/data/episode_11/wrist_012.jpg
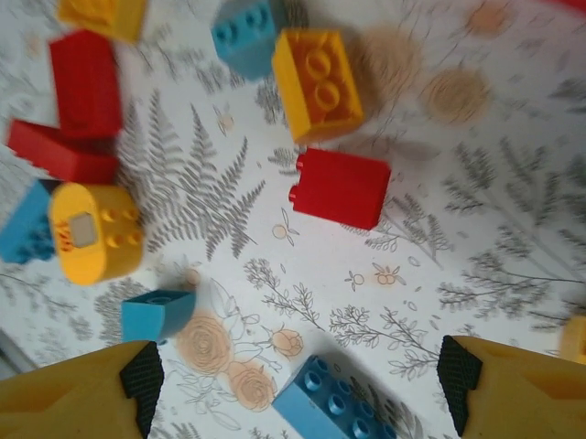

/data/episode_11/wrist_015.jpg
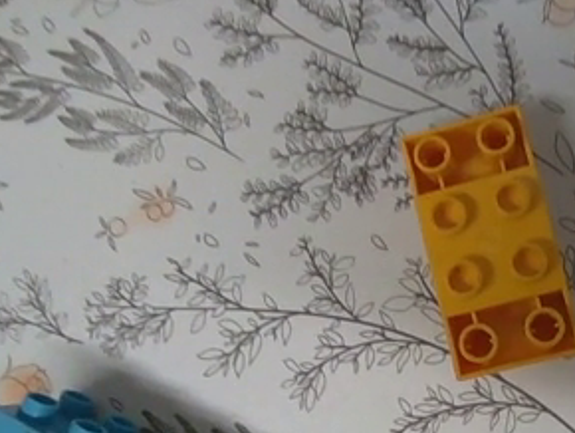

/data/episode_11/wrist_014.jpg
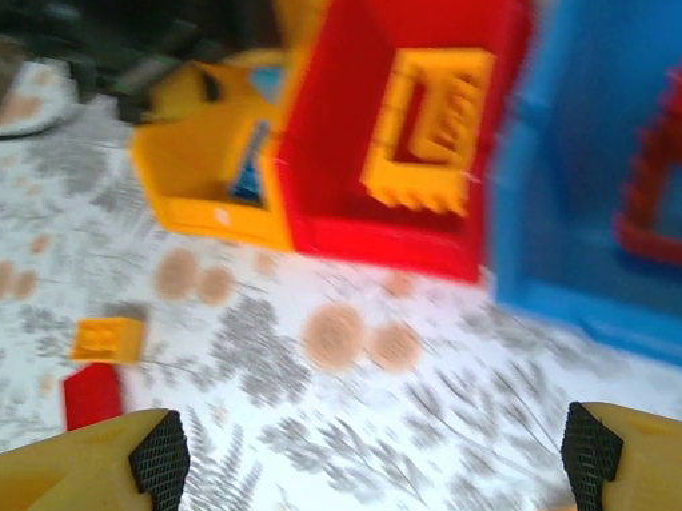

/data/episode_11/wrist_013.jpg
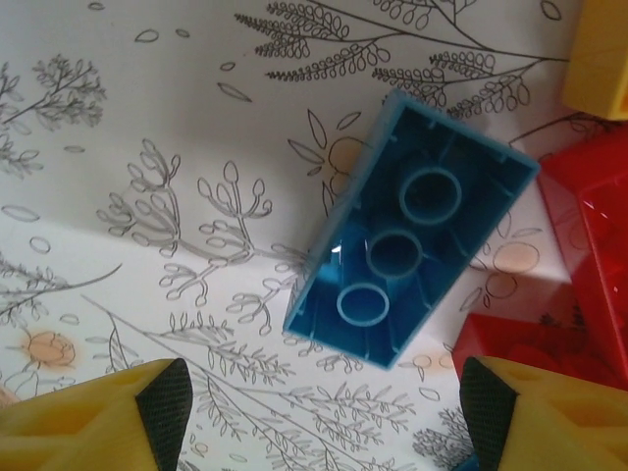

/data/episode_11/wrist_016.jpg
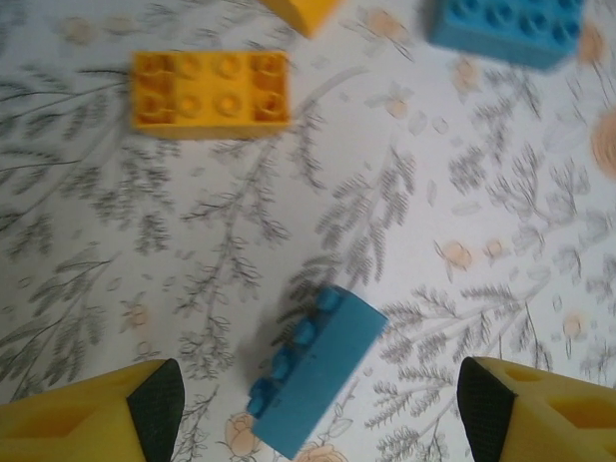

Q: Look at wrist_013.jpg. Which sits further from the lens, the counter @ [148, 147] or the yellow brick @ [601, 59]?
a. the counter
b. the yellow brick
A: a
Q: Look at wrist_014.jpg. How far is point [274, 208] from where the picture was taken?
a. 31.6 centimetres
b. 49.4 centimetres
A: a
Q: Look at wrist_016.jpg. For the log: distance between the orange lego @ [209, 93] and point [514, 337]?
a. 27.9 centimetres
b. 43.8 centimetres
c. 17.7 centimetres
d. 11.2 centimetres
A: c
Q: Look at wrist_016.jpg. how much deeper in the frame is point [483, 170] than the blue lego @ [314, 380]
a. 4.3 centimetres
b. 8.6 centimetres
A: a
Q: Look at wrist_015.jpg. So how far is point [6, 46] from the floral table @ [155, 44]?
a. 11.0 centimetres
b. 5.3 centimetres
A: b
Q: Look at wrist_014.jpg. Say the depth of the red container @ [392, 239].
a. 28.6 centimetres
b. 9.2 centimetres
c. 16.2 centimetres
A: a
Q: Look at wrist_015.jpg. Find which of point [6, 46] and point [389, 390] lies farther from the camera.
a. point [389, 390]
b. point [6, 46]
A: b
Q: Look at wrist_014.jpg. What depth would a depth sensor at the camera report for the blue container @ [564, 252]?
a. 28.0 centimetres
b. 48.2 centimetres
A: a
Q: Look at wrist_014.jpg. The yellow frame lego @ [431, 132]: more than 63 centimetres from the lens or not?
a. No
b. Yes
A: a
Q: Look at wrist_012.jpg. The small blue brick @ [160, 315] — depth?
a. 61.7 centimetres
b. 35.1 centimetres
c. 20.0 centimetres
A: c
